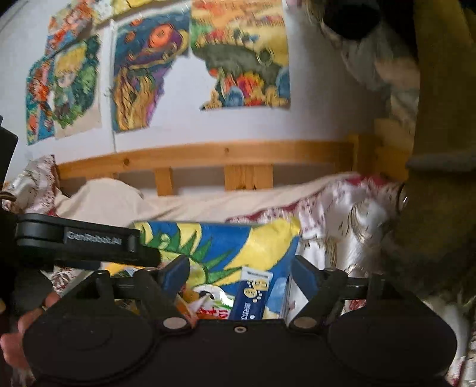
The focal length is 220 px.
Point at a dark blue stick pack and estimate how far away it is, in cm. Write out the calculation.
Location: (251, 301)
Edge pixels: (236, 292), (266, 300)
Size in the image = √((266 − 236)² + (300 − 292)²) = 31 px
Real size ≈ 3.7 cm
Distance from the camera = focal length × real size ÷ size in the image = 220 × 3.7 ÷ 31 = 26.3 cm
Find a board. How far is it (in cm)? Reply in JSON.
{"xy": [267, 241], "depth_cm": 35.7}
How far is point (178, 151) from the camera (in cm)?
52.2
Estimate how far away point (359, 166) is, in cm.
46.9
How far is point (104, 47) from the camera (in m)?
0.475
